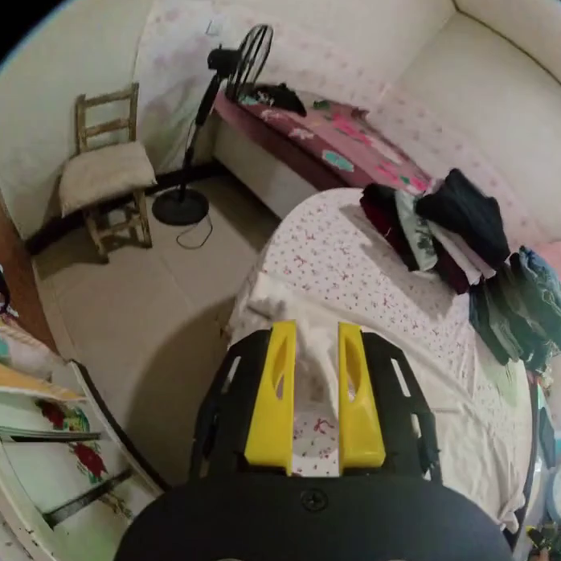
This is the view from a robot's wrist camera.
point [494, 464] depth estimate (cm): 24.3
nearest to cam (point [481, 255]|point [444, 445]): point [444, 445]
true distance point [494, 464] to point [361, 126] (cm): 233.2
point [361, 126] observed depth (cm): 170.6
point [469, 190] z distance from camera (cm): 44.8
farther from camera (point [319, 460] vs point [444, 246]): point [444, 246]
